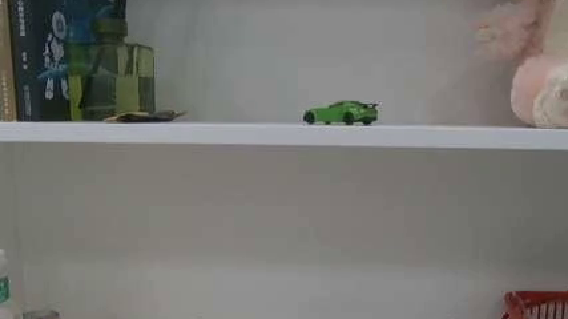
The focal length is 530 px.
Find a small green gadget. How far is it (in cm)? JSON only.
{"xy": [341, 114], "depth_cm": 53.3}
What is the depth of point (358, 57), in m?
0.698
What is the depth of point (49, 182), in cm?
77.0
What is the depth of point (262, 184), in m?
0.741
